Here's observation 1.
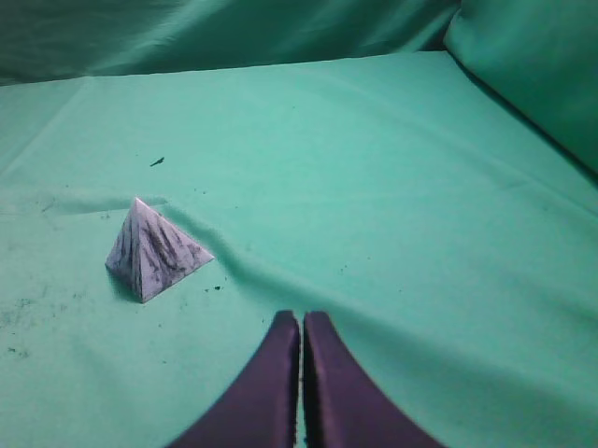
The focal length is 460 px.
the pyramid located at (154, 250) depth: 31.8 centimeters
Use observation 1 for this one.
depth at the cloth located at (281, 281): 31.9 centimeters
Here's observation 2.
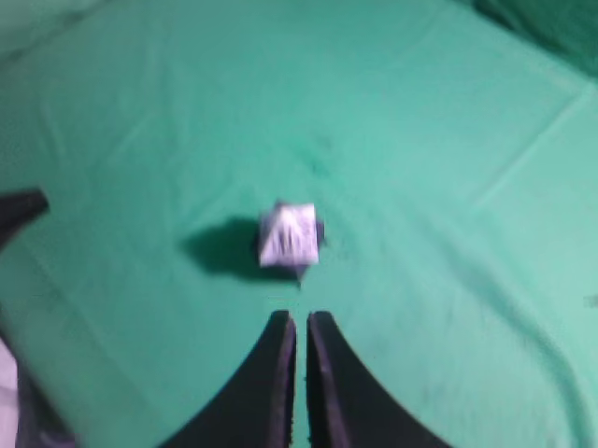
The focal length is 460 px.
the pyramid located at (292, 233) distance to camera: 46.1 centimeters
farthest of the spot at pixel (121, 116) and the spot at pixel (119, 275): the spot at pixel (121, 116)
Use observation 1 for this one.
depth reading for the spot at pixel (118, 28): 67.9 centimeters
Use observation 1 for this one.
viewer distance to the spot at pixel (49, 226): 39.3 centimeters
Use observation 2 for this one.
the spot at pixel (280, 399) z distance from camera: 7.6 centimeters
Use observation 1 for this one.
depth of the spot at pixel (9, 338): 29.9 centimeters
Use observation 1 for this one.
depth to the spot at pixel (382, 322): 28.3 centimeters
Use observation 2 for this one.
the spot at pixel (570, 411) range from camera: 44.3 centimeters
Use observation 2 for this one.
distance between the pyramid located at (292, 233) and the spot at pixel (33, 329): 31.2 centimeters
